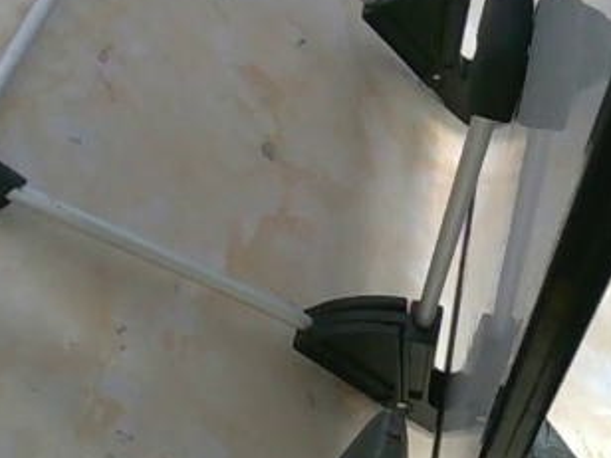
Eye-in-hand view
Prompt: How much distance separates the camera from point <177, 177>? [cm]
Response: 26.2 centimeters, roughly.

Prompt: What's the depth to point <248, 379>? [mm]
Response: Roughly 241 millimeters from the viewpoint.

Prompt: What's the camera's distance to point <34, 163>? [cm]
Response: The camera is 23.7 centimeters from point <34, 163>.

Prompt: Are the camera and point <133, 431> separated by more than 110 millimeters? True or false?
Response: True.

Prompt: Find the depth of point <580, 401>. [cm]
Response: Point <580, 401> sits about 32.8 centimeters away.

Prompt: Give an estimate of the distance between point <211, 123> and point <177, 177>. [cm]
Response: Approximately 2.7 centimeters.

